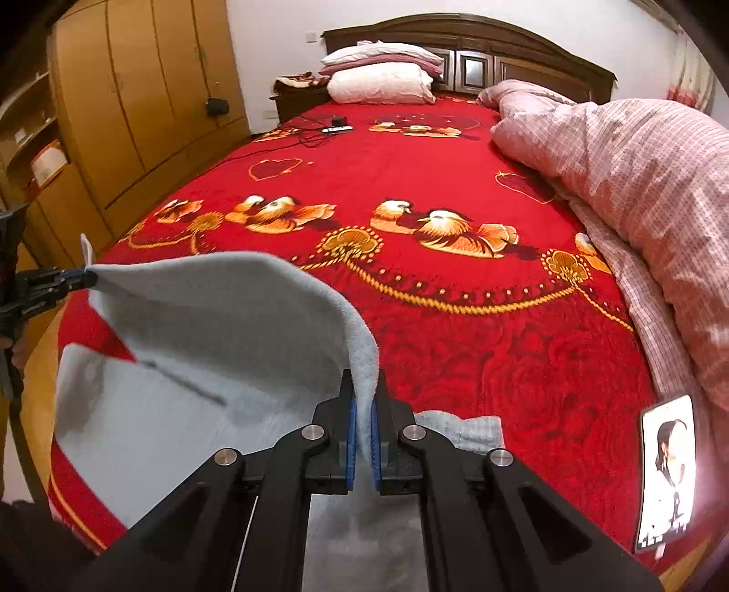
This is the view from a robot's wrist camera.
the spot at pixel (395,136) camera depth - 0.698 m
sensor-to-spot at pixel (589,331) distance - 0.237 m
the spot at pixel (431,345) distance to camera - 0.249 m
camera range to the spot at pixel (155,138) - 1.272 m
the spot at pixel (306,153) z distance from camera - 0.654 m
